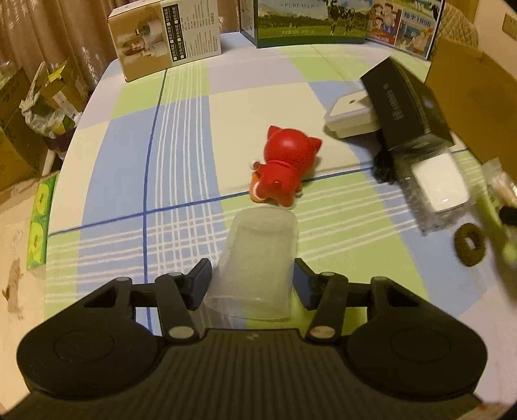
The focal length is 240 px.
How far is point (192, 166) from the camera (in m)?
0.23
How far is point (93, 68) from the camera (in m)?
0.98
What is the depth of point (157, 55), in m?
0.33
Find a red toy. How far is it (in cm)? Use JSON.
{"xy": [290, 152], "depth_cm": 19.1}
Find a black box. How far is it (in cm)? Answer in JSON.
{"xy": [410, 114], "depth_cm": 15.7}
